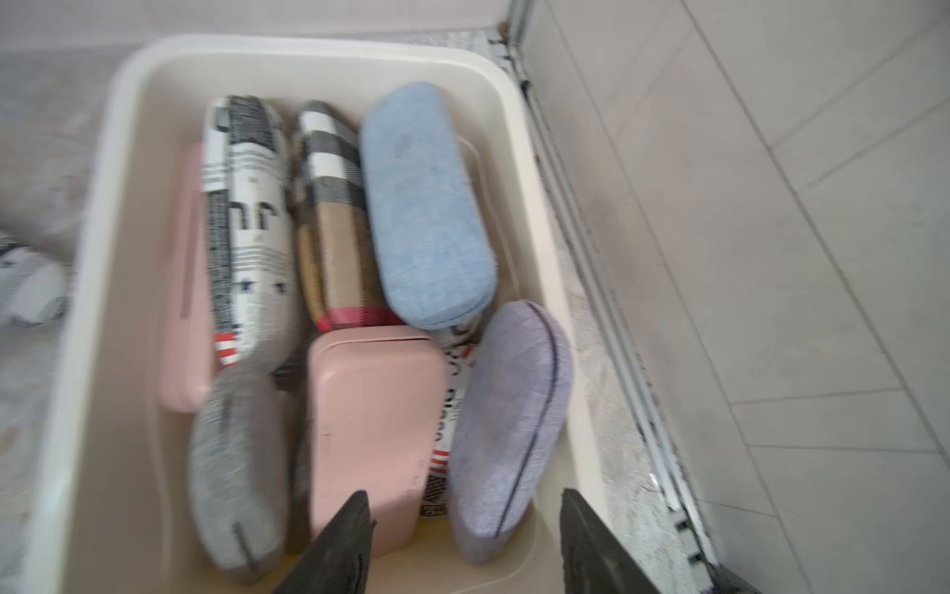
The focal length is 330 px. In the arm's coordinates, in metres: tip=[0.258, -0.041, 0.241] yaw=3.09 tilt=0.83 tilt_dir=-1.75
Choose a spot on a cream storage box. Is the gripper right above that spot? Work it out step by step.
Cream storage box: at (118, 206)
Spot straight below the gripper: (431, 470)
Gap right in the image ≈ -0.167 m
Gap up in the image ≈ 0.120 m
Image right, in the arm's axes = (cos(yaw), sin(yaw)) = (cos(3.09), sin(3.09)) = (-0.999, 0.052)
Image up, in the arm's axes = (-sin(yaw), cos(yaw)) = (-0.052, -0.999)
Move = gap right × image right + gap up × image up = -0.167 × (-0.999, 0.052) + 0.120 × (-0.052, -0.999) = (0.161, -0.129) m
New position = tip + move = (0.258, -0.041) + (0.161, -0.129) = (0.419, -0.170) m
Distance to move = √(0.161² + (-0.129)²) = 0.206 m
Lined up (within 0.02 m)? 0.206 ≥ 0.02, so no
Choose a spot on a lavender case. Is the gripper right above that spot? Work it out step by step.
Lavender case: at (508, 411)
Spot straight below the gripper: (431, 470)
Gap right in the image ≈ 0.032 m
Gap up in the image ≈ 0.030 m
Image right, in the arm's axes = (cos(yaw), sin(yaw)) = (cos(3.09), sin(3.09)) = (-0.999, 0.052)
Image up, in the arm's axes = (-sin(yaw), cos(yaw)) = (-0.052, -0.999)
Move = gap right × image right + gap up × image up = 0.032 × (-0.999, 0.052) + 0.030 × (-0.052, -0.999) = (-0.034, -0.028) m
New position = tip + move = (0.258, -0.041) + (-0.034, -0.028) = (0.224, -0.069) m
Distance to move = √((-0.034)² + (-0.028)²) = 0.044 m
Lined up (within 0.02 m)? 0.044 ≥ 0.02, so no
